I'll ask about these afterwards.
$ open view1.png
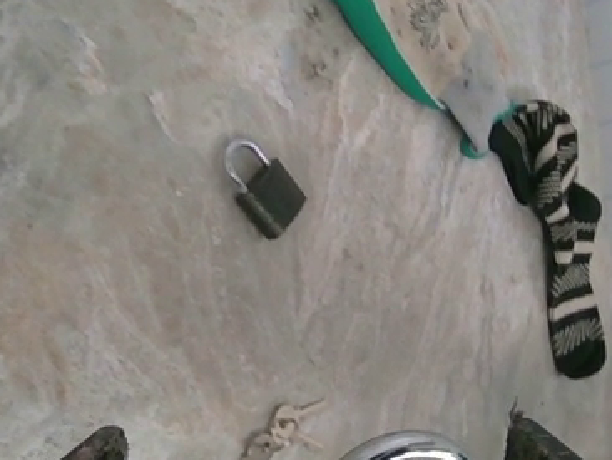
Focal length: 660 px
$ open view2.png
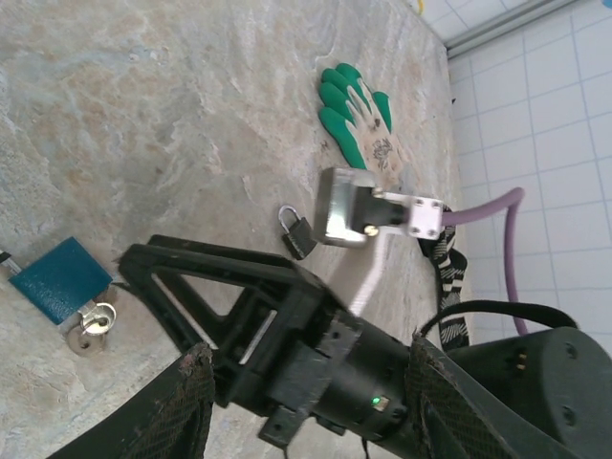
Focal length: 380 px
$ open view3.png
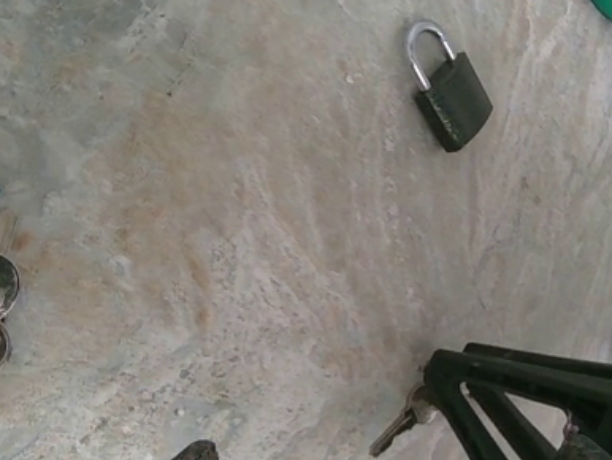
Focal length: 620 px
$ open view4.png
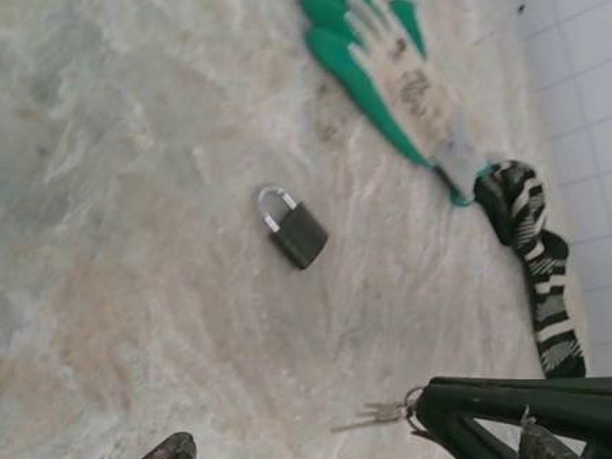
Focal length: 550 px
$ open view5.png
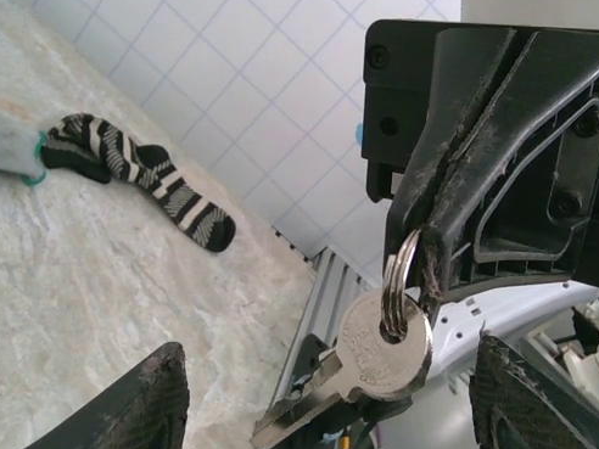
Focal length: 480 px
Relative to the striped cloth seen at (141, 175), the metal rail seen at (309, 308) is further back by 94 millimeters.
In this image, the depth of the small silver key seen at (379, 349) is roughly 81 millimeters.
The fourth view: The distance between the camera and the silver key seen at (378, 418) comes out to 342 millimeters.
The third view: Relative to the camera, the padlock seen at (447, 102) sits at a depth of 247 millimeters.
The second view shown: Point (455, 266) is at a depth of 577 millimeters.
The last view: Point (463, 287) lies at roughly 85 millimeters from the camera.
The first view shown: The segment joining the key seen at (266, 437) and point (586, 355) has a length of 335 millimeters.
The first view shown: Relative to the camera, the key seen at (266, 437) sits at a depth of 325 millimeters.
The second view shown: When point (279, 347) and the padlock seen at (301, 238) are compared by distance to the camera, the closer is point (279, 347).
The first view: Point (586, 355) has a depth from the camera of 545 millimeters.
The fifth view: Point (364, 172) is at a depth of 726 millimeters.
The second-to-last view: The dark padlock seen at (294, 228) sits 324 millimeters from the camera.
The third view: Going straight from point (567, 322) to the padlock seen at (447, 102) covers 149 millimeters.
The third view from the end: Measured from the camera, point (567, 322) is 318 millimeters away.
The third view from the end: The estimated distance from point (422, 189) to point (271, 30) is 87 millimeters.
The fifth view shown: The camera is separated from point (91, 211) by 490 millimeters.
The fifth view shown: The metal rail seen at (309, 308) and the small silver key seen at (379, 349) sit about 568 millimeters from each other.
